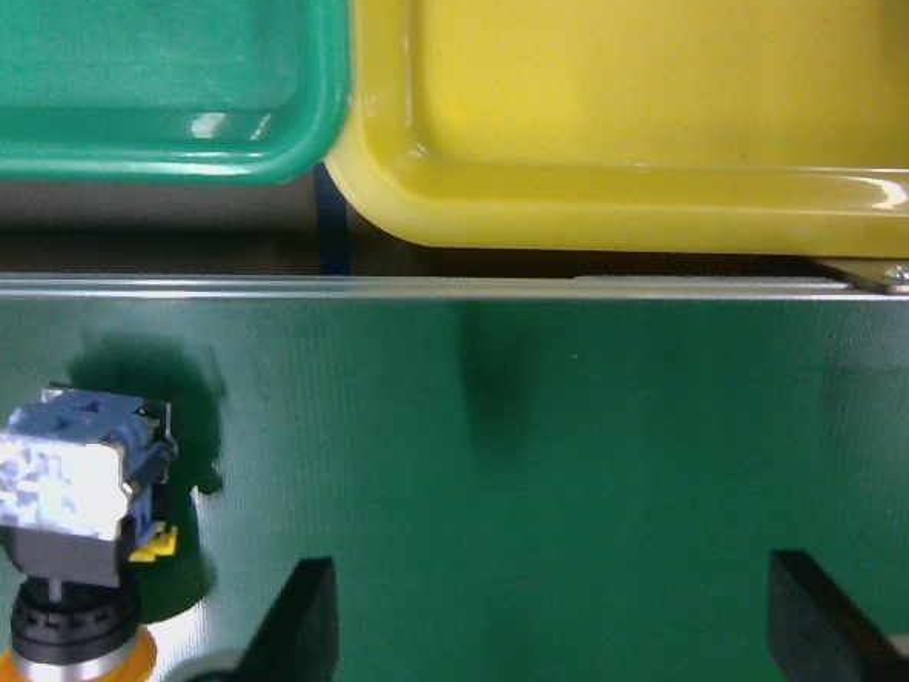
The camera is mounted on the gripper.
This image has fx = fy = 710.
Give the along-axis distance from the fingertip plane to the yellow button at (69, 546). (Unit: centimeters)
=> About 0.9 cm.
My hand camera: how far up or down to the yellow button at (69, 546) from my aim (centimeters)?
=> 0.1 cm up.
How far is the yellow button at (69, 546) laterally from where the fingertips are (centimeters)?
=> 11.3 cm left.
